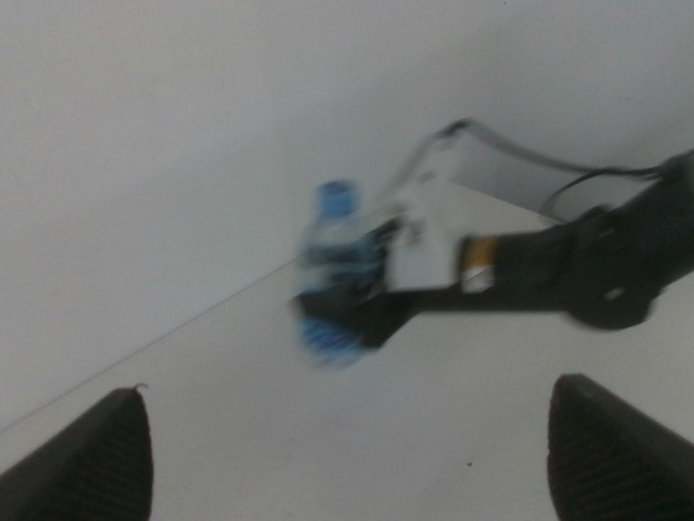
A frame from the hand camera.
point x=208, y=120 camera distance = 65 centimeters
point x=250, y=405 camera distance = 63 centimeters
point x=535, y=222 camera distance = 80 centimeters
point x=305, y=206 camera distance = 80 centimeters
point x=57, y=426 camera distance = 63 centimeters
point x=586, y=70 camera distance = 86 centimeters
